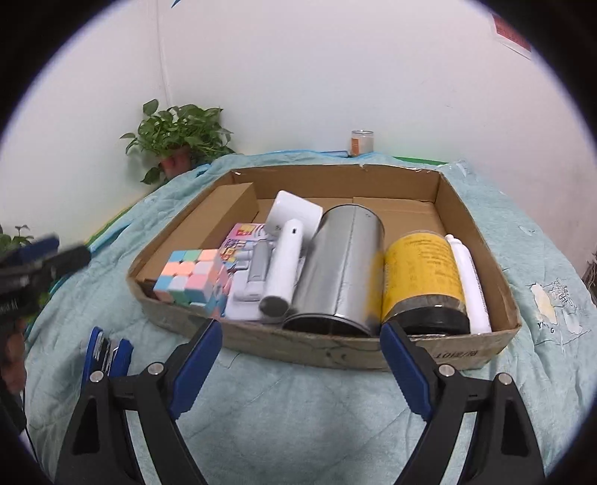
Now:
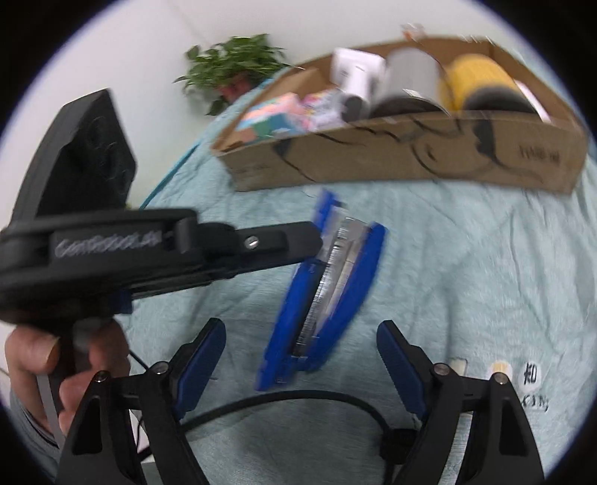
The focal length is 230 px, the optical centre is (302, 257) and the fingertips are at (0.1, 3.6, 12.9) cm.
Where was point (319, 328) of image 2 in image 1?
out of view
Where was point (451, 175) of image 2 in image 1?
[362, 368]
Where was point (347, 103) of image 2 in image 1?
[269, 300]
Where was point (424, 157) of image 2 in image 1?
[338, 359]
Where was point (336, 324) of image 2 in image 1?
out of view
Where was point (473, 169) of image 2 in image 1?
[386, 366]
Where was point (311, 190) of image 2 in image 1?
[223, 357]
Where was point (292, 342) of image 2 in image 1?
out of view
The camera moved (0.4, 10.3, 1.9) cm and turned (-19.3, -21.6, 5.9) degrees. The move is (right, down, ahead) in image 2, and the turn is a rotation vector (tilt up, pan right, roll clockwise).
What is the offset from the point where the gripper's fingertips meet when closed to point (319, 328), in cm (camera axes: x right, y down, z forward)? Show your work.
Match in image 1: out of view, so can't triangulate
Depth ≈ 13.3 cm
Right of the camera ≈ 1.0 cm
Down from the camera ≈ 4.3 cm
Offset = (right, down, depth) - fingertips = (1.0, 4.3, 13.3) - (0.1, 3.6, 12.9) = (0.9, 0.7, 0.4) cm
Would the fingertips close on that exact spot? yes
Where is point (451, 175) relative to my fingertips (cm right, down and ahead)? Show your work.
Match in image 1: (362, 368)
Lens distortion: too large to triangulate
Depth ≈ 16.1 cm
Right of the camera ≈ 13.1 cm
Down from the camera ≈ -7.3 cm
Offset = (right, down, depth) - fingertips = (13.1, -7.3, 16.1) - (0.1, 3.6, 12.9) = (13.0, -10.9, 3.2) cm
Would the fingertips close on that exact spot? no
